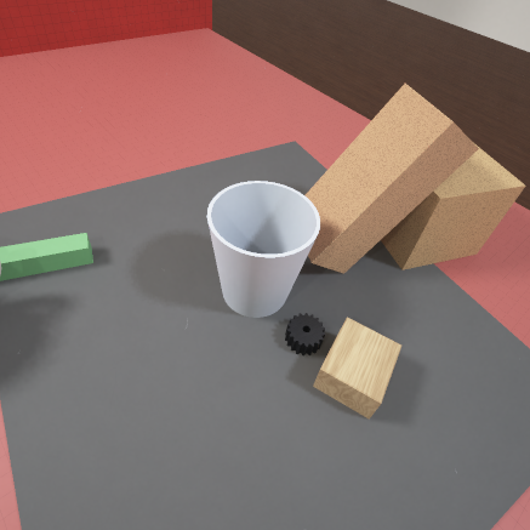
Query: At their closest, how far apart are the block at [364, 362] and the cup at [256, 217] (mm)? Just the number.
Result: 51
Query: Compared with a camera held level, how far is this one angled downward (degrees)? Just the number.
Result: 49
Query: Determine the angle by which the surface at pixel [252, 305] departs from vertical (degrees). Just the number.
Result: 8
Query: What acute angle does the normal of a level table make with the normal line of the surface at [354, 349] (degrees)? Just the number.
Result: 0
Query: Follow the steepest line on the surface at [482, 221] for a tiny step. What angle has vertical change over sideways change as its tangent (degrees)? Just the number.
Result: 90
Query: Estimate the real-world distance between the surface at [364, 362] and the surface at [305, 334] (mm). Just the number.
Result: 52
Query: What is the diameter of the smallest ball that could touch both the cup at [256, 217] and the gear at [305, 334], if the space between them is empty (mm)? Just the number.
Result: 16
